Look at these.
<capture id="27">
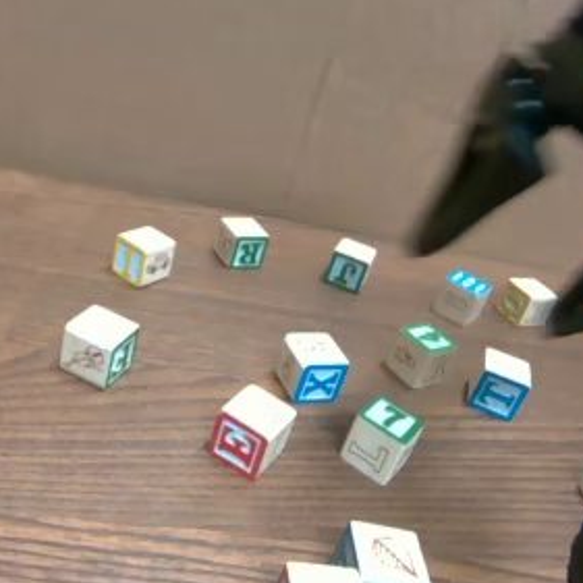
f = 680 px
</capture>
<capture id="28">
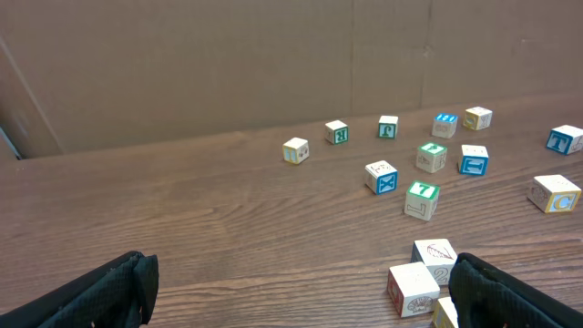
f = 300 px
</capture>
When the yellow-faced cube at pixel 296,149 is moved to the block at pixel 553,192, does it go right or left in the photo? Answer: Right
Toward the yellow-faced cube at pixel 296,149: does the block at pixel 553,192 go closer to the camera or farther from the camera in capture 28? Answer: Farther
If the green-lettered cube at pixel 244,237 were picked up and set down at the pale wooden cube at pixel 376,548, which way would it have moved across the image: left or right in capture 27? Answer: Right
